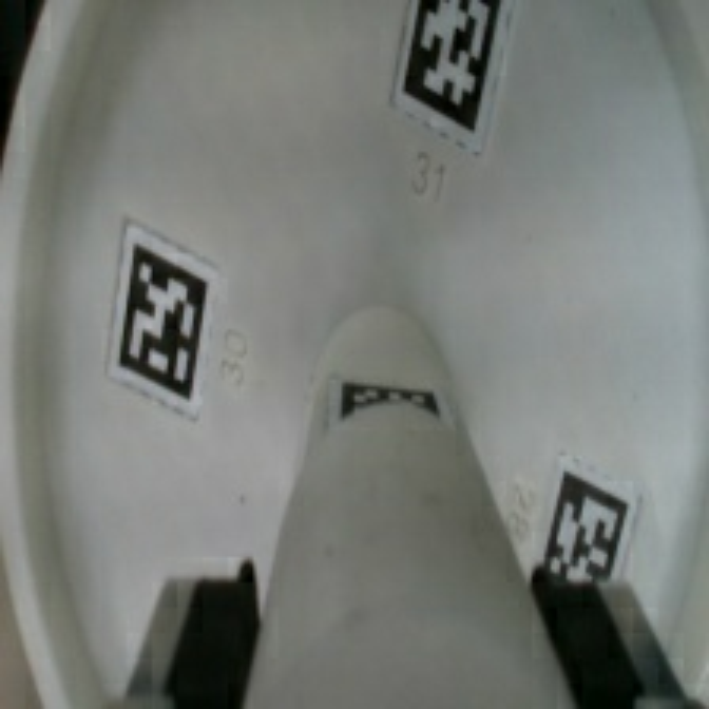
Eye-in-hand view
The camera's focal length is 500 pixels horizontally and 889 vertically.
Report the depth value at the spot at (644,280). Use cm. 13.8 cm
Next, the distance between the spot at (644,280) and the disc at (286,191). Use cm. 9.9 cm
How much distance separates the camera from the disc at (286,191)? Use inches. 5.3 in
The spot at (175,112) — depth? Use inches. 5.2 in
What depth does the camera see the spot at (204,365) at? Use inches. 5.6 in
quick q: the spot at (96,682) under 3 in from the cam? no
